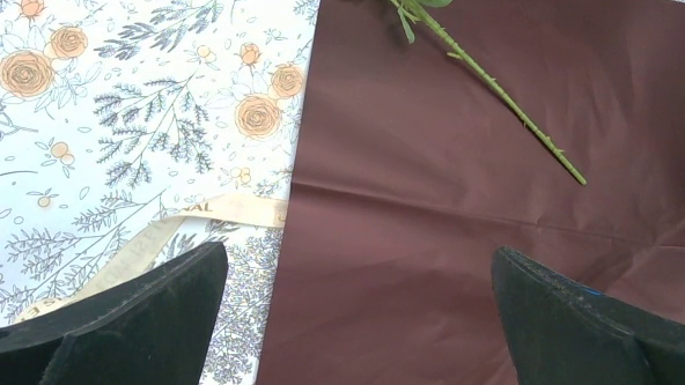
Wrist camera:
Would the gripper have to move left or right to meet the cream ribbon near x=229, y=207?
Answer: left
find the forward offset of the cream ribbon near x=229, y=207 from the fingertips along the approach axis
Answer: approx. 0.152 meters
